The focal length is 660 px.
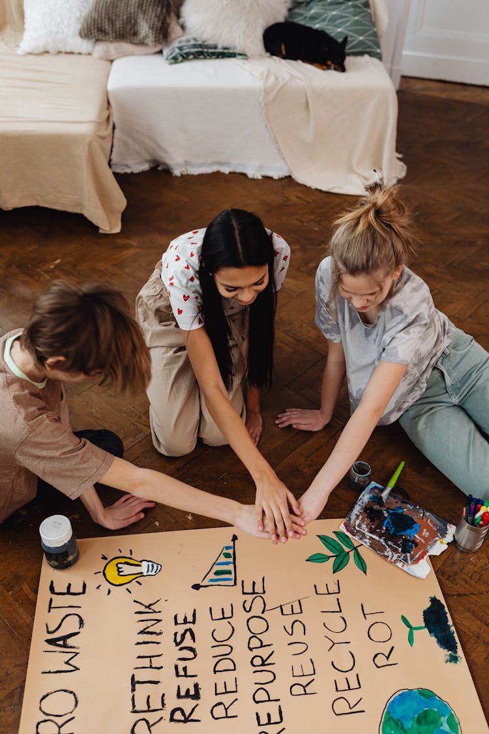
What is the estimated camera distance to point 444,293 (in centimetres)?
219

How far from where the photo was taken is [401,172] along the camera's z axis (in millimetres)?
2824

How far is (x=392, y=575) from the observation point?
136 cm

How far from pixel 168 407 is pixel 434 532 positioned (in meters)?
0.67

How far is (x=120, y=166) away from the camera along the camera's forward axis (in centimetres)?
281

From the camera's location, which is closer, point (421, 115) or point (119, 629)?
point (119, 629)

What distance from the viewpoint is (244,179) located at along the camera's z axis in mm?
2770

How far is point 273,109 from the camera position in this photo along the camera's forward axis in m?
2.63

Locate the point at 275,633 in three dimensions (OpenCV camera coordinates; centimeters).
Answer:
(6, 51, 127)

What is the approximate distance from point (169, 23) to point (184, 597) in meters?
2.38

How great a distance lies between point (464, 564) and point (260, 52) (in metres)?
2.19

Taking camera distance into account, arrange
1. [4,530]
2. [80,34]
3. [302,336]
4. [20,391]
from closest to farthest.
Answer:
1. [20,391]
2. [4,530]
3. [302,336]
4. [80,34]

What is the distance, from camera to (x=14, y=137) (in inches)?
89.7

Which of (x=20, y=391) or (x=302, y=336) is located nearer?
(x=20, y=391)

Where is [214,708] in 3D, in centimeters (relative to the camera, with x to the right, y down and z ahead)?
(-5, 60, 117)

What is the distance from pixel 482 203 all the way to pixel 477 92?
3.95 ft

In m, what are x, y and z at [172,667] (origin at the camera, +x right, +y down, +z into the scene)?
(-0.13, 0.55, 1.22)

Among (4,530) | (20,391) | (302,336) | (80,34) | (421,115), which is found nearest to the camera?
(20,391)

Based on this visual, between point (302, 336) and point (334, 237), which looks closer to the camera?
point (334, 237)

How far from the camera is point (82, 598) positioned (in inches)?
51.8

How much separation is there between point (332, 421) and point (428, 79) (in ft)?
8.73

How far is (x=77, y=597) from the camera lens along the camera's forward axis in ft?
4.32

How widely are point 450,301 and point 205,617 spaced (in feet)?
4.40
